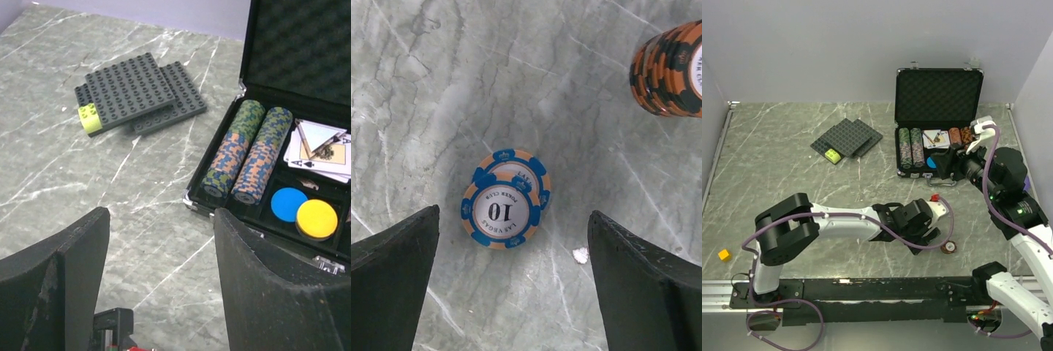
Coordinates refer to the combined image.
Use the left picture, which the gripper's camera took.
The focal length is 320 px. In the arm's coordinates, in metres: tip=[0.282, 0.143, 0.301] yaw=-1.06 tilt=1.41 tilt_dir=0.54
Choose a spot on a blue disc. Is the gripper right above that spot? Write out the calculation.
Blue disc: pixel (289, 204)
Where the gripper would land: (211, 307)
Error right in the image ≈ 0.115 m
Error up in the image ≈ 0.126 m
Image right, in the arm's axes = (cos(yaw), sin(yaw)) = (cos(-1.06), sin(-1.06)) = (0.489, -0.872)
Image up, in the arm's axes = (-sin(yaw), cos(yaw)) = (0.872, 0.489)
Move = error right * image right + error up * image up = 0.115 * (0.489, -0.872) + 0.126 * (0.872, 0.489) = (0.166, -0.039) m
Target = tip + move = (0.282, 0.143) + (0.166, -0.039) = (0.448, 0.104) m
Distance to move = sqrt(0.166^2 + (-0.039)^2) = 0.171 m
Lined up (within 0.02 m)? 0.171 >= 0.02, so no
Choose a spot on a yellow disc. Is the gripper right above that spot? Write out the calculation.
Yellow disc: pixel (316, 219)
Where the gripper would land: (211, 307)
Error right in the image ≈ 0.143 m
Error up in the image ≈ 0.098 m
Image right, in the arm's axes = (cos(yaw), sin(yaw)) = (cos(-1.06), sin(-1.06)) = (0.489, -0.872)
Image up, in the arm's axes = (-sin(yaw), cos(yaw)) = (0.872, 0.489)
Move = error right * image right + error up * image up = 0.143 * (0.489, -0.872) + 0.098 * (0.872, 0.489) = (0.155, -0.077) m
Target = tip + move = (0.282, 0.143) + (0.155, -0.077) = (0.437, 0.066) m
Distance to move = sqrt(0.155^2 + (-0.077)^2) = 0.173 m
Lined up (within 0.02 m)? 0.173 >= 0.02, so no
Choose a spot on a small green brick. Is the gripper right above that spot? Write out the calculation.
Small green brick: pixel (91, 117)
Where the gripper would land: (211, 307)
Error right in the image ≈ -0.186 m
Error up in the image ≈ 0.307 m
Image right, in the arm's axes = (cos(yaw), sin(yaw)) = (cos(-1.06), sin(-1.06)) = (0.489, -0.872)
Image up, in the arm's axes = (-sin(yaw), cos(yaw)) = (0.872, 0.489)
Move = error right * image right + error up * image up = -0.186 * (0.489, -0.872) + 0.307 * (0.872, 0.489) = (0.177, 0.312) m
Target = tip + move = (0.282, 0.143) + (0.177, 0.312) = (0.459, 0.455) m
Distance to move = sqrt(0.177^2 + 0.312^2) = 0.359 m
Lined up (within 0.02 m)? 0.359 >= 0.02, so no
